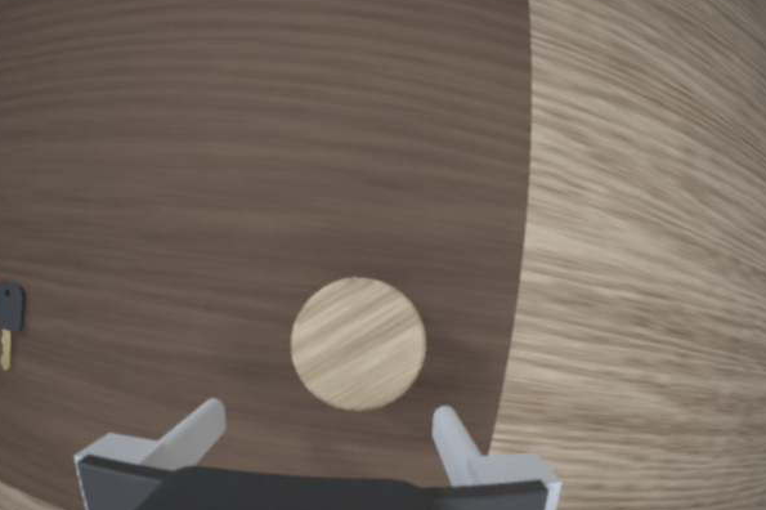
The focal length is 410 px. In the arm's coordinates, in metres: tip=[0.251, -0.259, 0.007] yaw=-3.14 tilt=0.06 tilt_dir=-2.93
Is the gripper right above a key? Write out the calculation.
Key: at (8, 316)
Where the gripper would land: (329, 395)
Offset right in the image ≈ -0.174 m
Offset up in the image ≈ 0.029 m
Image right, in the arm's axes = (cos(yaw), sin(yaw)) = (cos(-3.14), sin(-3.14)) = (-1.000, -0.002)
Image up, in the arm's axes = (-sin(yaw), cos(yaw)) = (0.002, -1.000)
Move = offset right × image right + offset up × image up = -0.174 × (-1.000, -0.002) + 0.029 × (0.002, -1.000) = (0.174, -0.029) m
New position = tip + move = (0.251, -0.259) + (0.174, -0.029) = (0.425, -0.288) m
Distance to move = √(0.174² + (-0.029)²) = 0.176 m
Lined up (within 0.02 m)? 0.176 ≥ 0.02, so no
